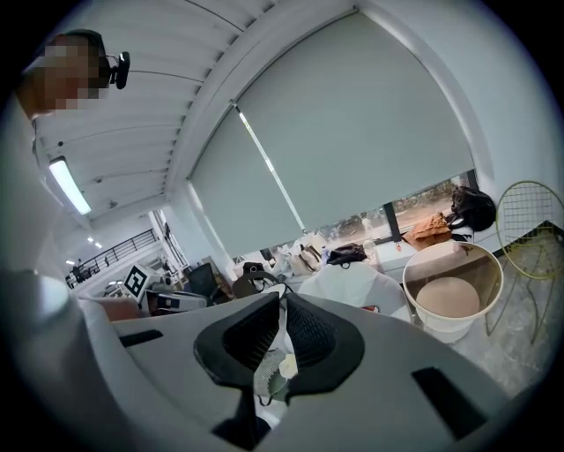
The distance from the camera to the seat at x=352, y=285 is 0.86 m.
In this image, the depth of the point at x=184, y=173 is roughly 2.04 m.
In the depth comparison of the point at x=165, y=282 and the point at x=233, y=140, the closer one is the point at x=165, y=282.
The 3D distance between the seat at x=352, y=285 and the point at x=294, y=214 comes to 0.86 m.
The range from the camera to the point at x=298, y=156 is 1.14 m.
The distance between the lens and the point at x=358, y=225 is 1.52 m.
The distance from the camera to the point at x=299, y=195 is 1.28 m.
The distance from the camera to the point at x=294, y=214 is 1.39 m.
